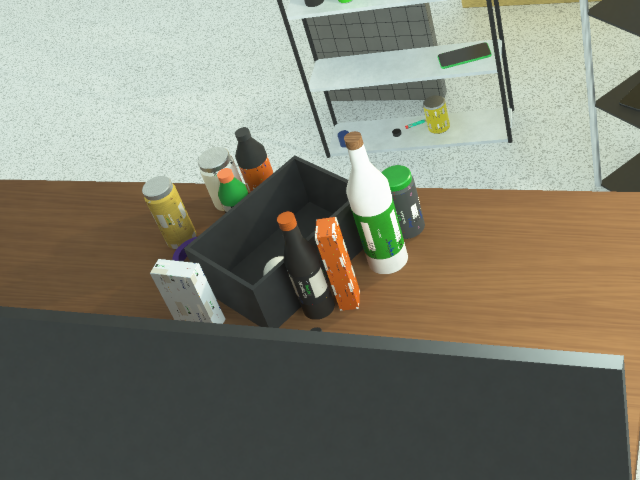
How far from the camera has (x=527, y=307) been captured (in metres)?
1.74

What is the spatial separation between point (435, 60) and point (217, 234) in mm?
1472

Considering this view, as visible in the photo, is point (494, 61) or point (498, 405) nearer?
point (498, 405)

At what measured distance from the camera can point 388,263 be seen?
1.85 meters

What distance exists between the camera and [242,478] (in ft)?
5.20

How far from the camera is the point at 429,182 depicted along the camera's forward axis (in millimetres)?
3197

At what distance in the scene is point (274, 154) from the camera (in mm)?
3501

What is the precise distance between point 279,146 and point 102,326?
2.20m

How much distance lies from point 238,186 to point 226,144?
1.67 metres

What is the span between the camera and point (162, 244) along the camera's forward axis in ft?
6.88

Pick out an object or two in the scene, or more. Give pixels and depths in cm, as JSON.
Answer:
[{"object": "box", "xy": [186, 291], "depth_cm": 180.7}]

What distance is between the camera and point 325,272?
74.11 inches

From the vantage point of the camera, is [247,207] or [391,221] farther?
[247,207]

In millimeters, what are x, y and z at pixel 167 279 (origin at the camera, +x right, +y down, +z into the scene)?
(-273, 71, 1800)

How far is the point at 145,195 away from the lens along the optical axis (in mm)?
1978

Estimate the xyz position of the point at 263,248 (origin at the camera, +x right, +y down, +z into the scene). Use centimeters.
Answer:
(-11.3, 1.7, 200.5)

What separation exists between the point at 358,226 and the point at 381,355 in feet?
1.98

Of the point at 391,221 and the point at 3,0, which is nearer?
the point at 391,221
